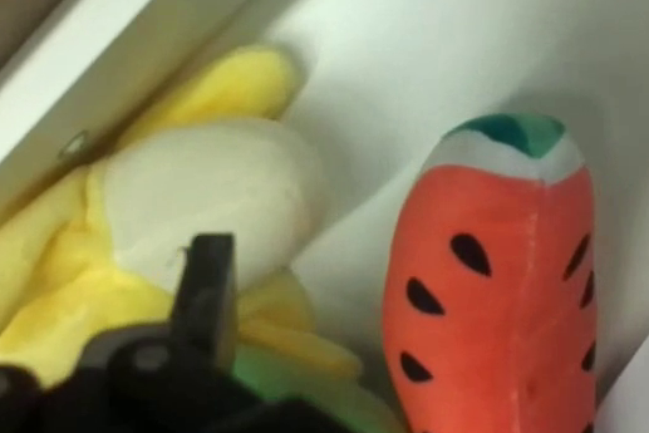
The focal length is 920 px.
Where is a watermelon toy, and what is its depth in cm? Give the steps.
Location: (492, 372)
Edge pixels: (383, 298), (595, 293)
Span in pixels = sqrt((595 - 383)^2 + (298 - 293)^2) = 212 px
Real span ≈ 5.1 cm
Distance from the camera = focal length * real span / span in pixels = 920 * 5.1 / 212 = 22.1 cm
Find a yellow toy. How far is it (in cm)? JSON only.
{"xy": [78, 298], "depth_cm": 23.6}
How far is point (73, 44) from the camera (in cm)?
17.6
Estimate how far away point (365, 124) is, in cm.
26.4
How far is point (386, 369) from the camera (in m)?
0.280
